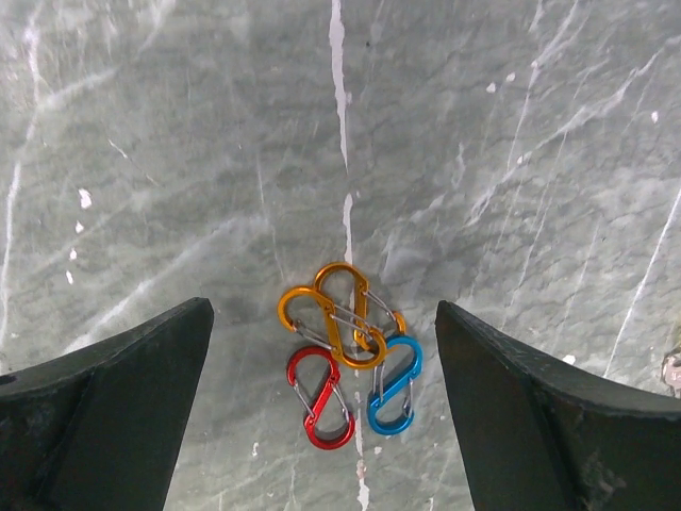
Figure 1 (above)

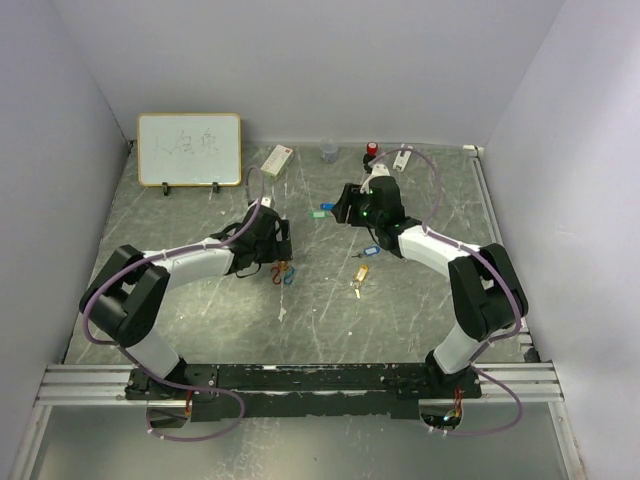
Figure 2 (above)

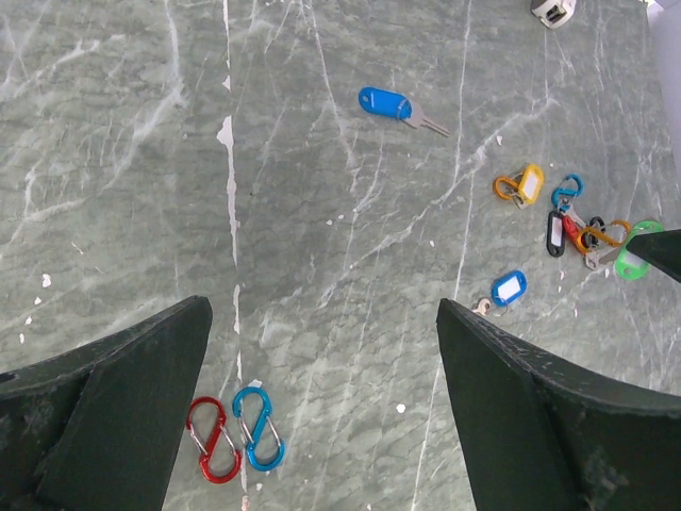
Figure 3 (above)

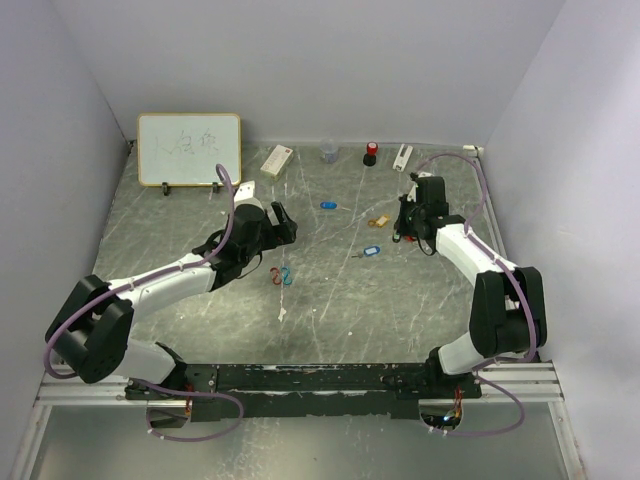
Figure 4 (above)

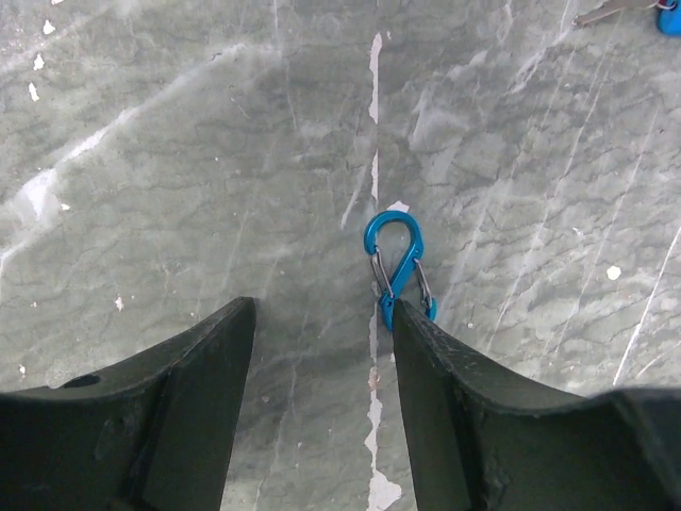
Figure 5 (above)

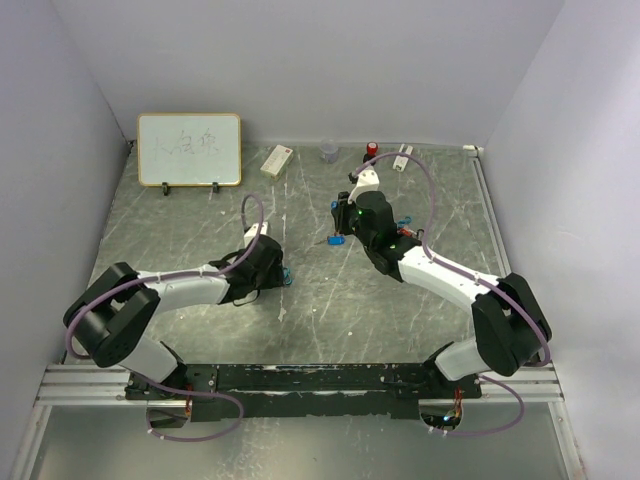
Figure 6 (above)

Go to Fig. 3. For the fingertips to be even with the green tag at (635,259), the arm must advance 130 millimetres.
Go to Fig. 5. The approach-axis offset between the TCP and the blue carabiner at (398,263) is 23 millimetres.
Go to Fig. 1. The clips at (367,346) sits 43 millimetres from the gripper's fingertips.
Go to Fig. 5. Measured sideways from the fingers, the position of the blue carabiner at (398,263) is 22 millimetres right.
